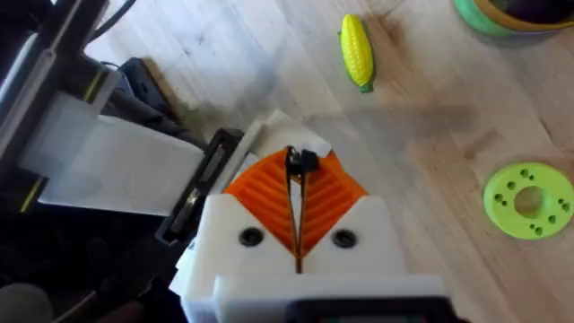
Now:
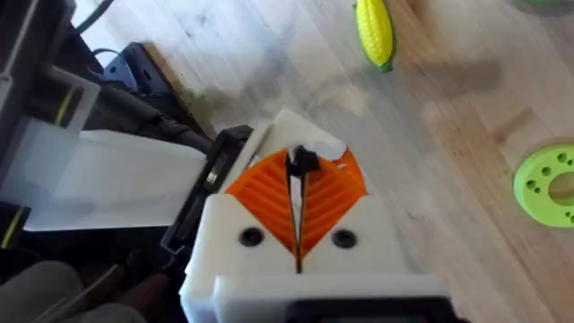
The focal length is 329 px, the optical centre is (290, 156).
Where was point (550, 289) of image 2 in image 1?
[520, 301]
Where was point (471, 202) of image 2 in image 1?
[445, 215]
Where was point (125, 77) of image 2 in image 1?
[124, 88]
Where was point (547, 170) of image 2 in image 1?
[512, 184]
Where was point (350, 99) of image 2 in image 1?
[334, 116]
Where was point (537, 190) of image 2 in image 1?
[504, 203]
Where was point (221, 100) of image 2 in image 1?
[213, 114]
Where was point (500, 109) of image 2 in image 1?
[469, 128]
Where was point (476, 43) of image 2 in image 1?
[447, 70]
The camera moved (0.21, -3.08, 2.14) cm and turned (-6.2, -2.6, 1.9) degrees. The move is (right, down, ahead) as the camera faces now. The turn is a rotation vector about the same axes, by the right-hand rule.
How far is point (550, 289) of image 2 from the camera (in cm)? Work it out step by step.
In image 1: (520, 301)
Lens distortion: small
Without the rotation = (520, 301) rotated by (6.2, 2.6, -1.9) degrees = (537, 257)
Shift in y = 257 - 289 = -32 px
Pixels from centre = 257 - 156 = 101 px
Depth = (focal length * move down - pixels from centre * move ahead) / shift = (329 * (-3.08) - 101 * 2.14) / (-32) = (-1013.32 - 216.14) / (-32) = -1229.46 / (-32) = 38.4 cm
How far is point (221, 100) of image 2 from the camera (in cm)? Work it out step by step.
In image 1: (213, 114)
Lens distortion: small
Without the rotation = (213, 114) rotated by (6.2, 2.6, -1.9) degrees = (225, 80)
Shift in y = 80 - 100 = -20 px
Pixels from centre = 80 - 156 = -76 px
Depth = (focal length * move down - pixels from centre * move ahead) / shift = (329 * (-3.08) - (-76) * 2.14) / (-20) = (-1013.32 - (-162.64)) / (-20) = -850.68 / (-20) = 42.5 cm
